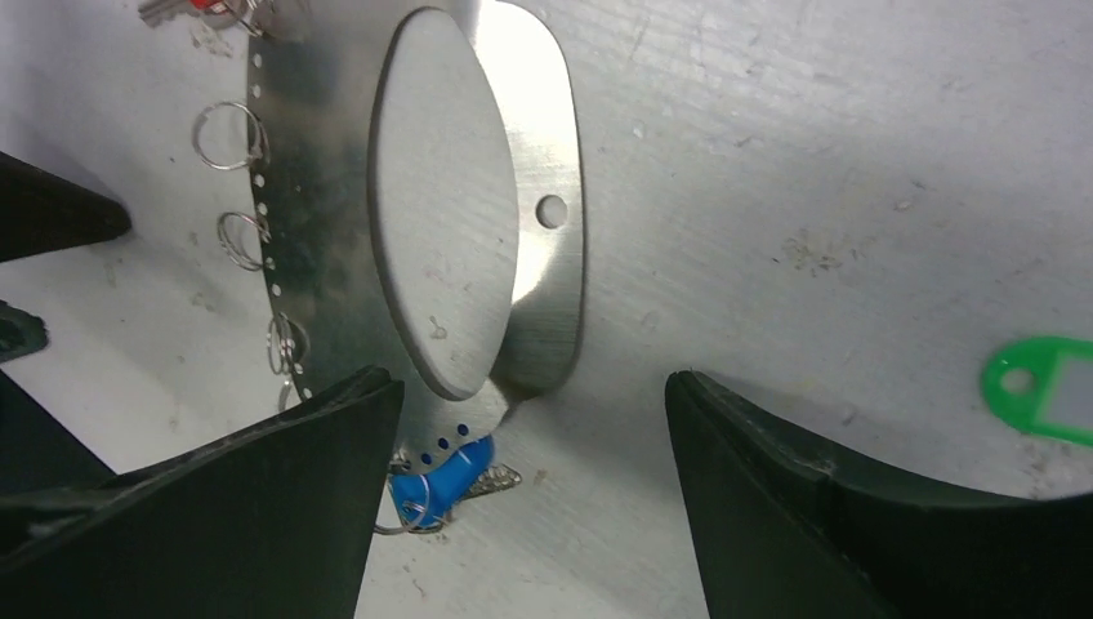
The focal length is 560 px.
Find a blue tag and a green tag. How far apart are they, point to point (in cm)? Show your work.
Blue tag: pixel (435, 489), depth ≈ 18.9 cm
Green tag: pixel (1038, 374), depth ≈ 11.8 cm
Gap across the image ≈ 15.0 cm
Depth gap = 18.9 − 11.8 = 7.1 cm
Total distance = √(gap across the image² + depth gap²) = √(15.0² + 7.1²) = 16.6 cm
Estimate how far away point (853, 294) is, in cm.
13.0
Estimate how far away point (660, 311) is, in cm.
15.0
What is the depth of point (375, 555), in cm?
21.9
